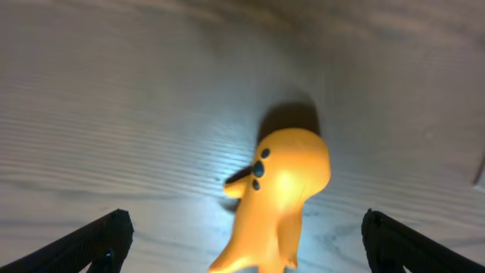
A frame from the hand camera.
In this image, the orange toy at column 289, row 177 sits on the gripper's right.
Along the tool axis, the orange toy sits beyond the tool tip by 0.084 meters.
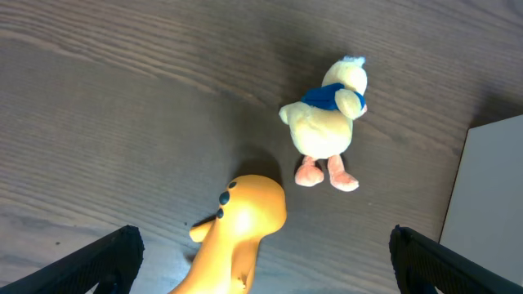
In this image, the orange toy sits on the gripper's left.
Along the tool axis, the fuzzy cloth duck at column 319, row 118 sits beyond the tool tip by 0.176 meters.
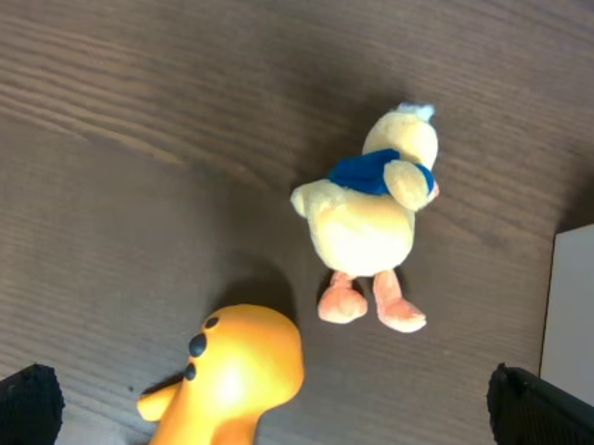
In this image, the orange toy sits on the gripper's left.
Along the tool axis, the orange toy sits beyond the tool tip by 0.114 meters.
